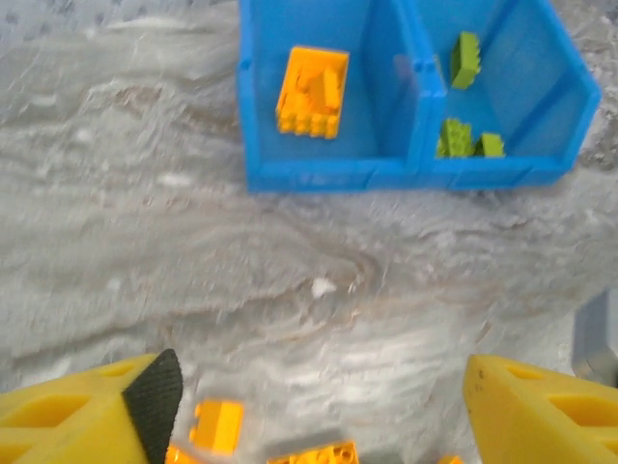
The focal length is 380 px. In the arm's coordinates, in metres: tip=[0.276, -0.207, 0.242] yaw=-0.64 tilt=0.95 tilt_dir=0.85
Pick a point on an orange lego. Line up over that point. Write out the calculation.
Orange lego: pixel (310, 103)
Spot straight below the gripper: (289, 418)
Offset right in the image ≈ 0.012 m
Offset up in the image ≈ 0.304 m
Image right, in the arm's axes = (cos(yaw), sin(yaw)) = (cos(-0.64), sin(-0.64)) = (0.802, -0.597)
Image up, in the arm's axes = (-sin(yaw), cos(yaw)) = (0.597, 0.802)
Move = offset right * image right + offset up * image up = 0.012 * (0.802, -0.597) + 0.304 * (0.597, 0.802) = (0.191, 0.237) m
Goal = tip + move = (0.276, -0.207) + (0.191, 0.237) = (0.467, 0.030) m
Distance to move = sqrt(0.191^2 + 0.237^2) = 0.304 m
Already lined up (within 0.02 m)? 0.304 >= 0.02, so no
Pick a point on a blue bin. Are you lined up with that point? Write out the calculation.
Blue bin: pixel (535, 94)
Spot straight below the gripper: (289, 418)
Offset right in the image ≈ 0.240 m
Offset up in the image ≈ 0.294 m
Image right, in the arm's axes = (cos(yaw), sin(yaw)) = (cos(-0.64), sin(-0.64)) = (0.802, -0.597)
Image up, in the arm's axes = (-sin(yaw), cos(yaw)) = (0.597, 0.802)
Move = offset right * image right + offset up * image up = 0.240 * (0.802, -0.597) + 0.294 * (0.597, 0.802) = (0.368, 0.093) m
Goal = tip + move = (0.276, -0.207) + (0.368, 0.093) = (0.644, -0.114) m
Distance to move = sqrt(0.368^2 + 0.093^2) = 0.380 m
Lined up (within 0.02 m)? 0.380 >= 0.02, so no
